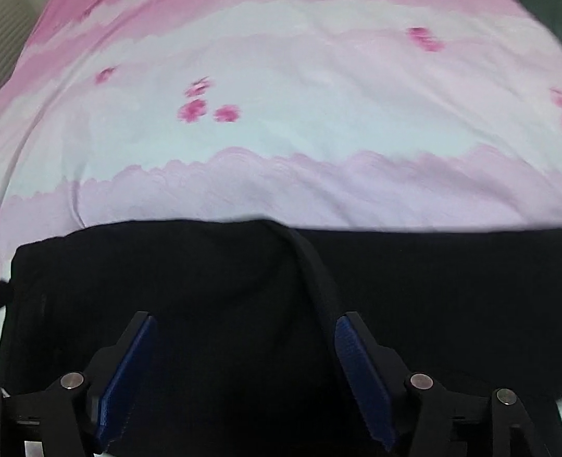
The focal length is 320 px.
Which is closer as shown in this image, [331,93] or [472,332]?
[472,332]

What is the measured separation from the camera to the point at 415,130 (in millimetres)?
334

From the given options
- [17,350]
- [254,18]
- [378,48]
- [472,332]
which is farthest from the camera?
[254,18]

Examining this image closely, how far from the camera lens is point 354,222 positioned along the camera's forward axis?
31.2 cm

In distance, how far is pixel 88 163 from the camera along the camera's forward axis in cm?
39.1

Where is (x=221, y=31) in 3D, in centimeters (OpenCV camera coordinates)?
(-9.5, -34.5, 47.5)

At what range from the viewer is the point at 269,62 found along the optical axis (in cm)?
41.3

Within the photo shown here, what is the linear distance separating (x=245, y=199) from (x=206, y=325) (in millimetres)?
134

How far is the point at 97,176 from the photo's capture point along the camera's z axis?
1.241ft

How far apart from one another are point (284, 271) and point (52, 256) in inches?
11.72

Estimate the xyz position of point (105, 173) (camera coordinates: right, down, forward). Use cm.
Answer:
(-23.2, -7.5, 37.6)

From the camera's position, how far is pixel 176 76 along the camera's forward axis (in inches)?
16.95

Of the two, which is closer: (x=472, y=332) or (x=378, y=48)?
(x=472, y=332)

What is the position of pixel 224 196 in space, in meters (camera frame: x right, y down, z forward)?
(-0.059, -0.034, 0.334)

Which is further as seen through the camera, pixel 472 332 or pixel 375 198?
pixel 375 198

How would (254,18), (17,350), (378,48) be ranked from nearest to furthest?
(17,350) < (378,48) < (254,18)

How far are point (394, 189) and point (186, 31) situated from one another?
1.572ft

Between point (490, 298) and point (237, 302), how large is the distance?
244 millimetres

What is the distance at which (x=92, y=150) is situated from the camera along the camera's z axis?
1.311 feet

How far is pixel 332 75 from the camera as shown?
0.387 meters

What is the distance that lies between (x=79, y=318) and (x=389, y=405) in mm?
344

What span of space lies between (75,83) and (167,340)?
0.558m

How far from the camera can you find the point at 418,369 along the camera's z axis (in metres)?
0.242
